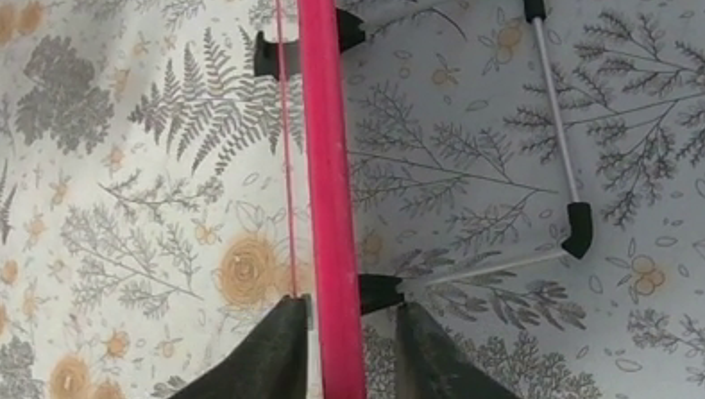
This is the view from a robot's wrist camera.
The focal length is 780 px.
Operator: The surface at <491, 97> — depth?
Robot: About 401 millimetres.
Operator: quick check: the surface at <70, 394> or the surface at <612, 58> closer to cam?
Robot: The surface at <612, 58>.
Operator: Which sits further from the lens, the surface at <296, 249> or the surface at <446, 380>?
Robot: The surface at <296, 249>.
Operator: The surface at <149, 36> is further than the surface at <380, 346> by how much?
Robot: About 151 millimetres.
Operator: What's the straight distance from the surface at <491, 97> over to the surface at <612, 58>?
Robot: About 63 millimetres.
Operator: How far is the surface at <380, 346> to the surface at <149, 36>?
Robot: About 292 millimetres.
